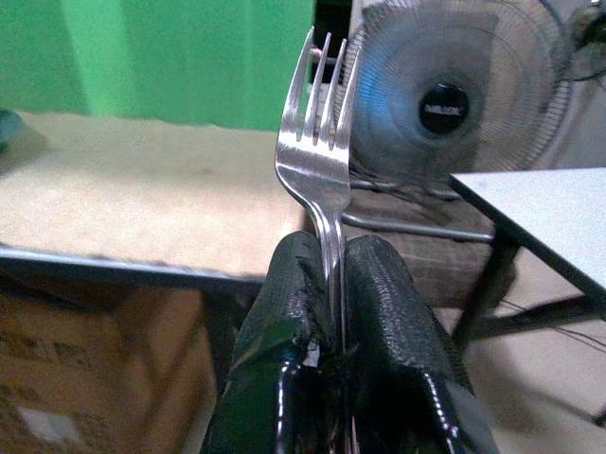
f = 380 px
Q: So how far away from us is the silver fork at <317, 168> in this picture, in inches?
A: 4.9 in, roughly.
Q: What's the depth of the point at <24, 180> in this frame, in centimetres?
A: Roughly 40.1 cm from the viewpoint.
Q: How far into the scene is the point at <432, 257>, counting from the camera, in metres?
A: Its depth is about 0.770 m.
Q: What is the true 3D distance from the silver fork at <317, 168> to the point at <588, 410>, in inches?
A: It's about 47.7 in.
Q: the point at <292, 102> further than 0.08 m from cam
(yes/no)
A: yes
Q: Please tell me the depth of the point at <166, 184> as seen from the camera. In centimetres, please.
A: I'd say 41.1 cm.
